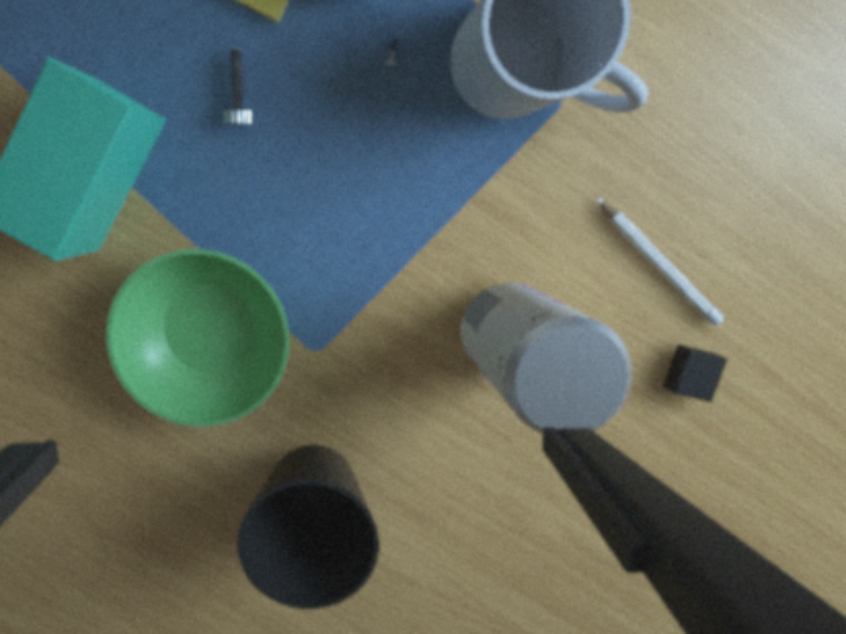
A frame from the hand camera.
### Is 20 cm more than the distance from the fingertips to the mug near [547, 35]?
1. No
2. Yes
1

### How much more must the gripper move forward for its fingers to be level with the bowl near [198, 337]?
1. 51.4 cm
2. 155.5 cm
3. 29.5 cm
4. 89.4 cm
3

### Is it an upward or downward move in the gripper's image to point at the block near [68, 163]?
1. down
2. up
2

